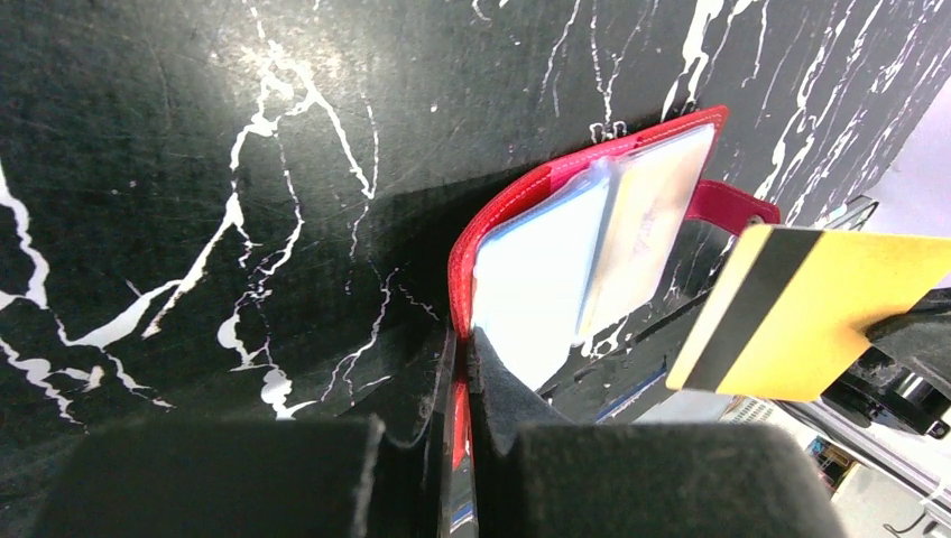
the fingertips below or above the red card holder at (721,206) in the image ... below
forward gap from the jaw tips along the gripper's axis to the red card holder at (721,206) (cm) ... 8.8
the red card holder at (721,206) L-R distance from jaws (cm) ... right 12.3
